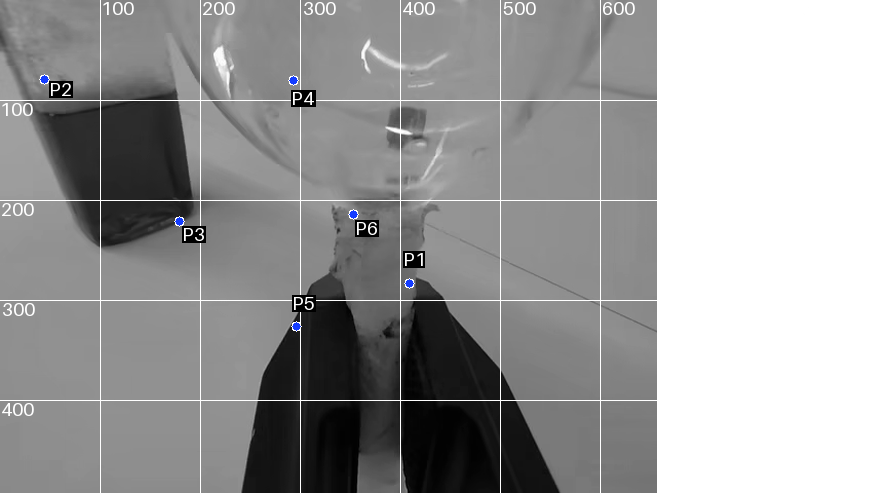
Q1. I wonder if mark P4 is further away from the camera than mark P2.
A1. No.

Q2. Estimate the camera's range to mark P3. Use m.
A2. 0.198 metres.

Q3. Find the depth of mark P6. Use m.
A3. 0.061 metres.

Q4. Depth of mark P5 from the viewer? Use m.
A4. 0.070 metres.

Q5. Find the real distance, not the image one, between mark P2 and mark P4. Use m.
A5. 0.109 metres.

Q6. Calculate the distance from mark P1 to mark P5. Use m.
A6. 0.020 metres.

